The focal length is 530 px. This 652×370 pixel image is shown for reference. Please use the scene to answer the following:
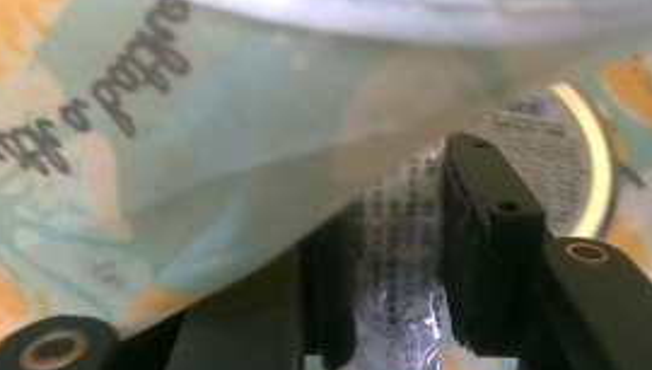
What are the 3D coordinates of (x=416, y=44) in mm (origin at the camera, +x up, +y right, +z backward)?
(17, 11, -67)

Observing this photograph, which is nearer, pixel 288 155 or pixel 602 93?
pixel 288 155

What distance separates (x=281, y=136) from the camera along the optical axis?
69mm

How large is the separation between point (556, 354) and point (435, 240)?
0.031 metres

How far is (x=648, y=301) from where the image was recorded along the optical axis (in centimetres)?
6.5

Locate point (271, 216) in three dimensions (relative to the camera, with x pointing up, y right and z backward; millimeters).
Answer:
(-4, -7, -73)

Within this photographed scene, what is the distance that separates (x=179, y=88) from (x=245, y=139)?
10mm

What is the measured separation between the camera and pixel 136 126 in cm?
7.1

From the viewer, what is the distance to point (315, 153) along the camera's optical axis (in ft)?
0.230

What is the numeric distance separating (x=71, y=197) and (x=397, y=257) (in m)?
0.054

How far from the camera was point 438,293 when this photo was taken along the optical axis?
0.312 feet

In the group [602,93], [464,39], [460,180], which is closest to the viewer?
[464,39]

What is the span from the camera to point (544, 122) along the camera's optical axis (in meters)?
0.123

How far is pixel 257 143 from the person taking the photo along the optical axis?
0.228 feet

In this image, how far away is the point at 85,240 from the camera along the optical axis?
0.251ft

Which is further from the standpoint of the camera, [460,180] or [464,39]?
[460,180]

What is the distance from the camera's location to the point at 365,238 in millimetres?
95

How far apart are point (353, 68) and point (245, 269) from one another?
31 millimetres

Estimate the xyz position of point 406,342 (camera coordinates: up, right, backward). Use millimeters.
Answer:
(-29, 15, -95)

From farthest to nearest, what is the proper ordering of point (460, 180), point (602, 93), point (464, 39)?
point (602, 93), point (460, 180), point (464, 39)

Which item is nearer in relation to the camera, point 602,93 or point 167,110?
point 167,110
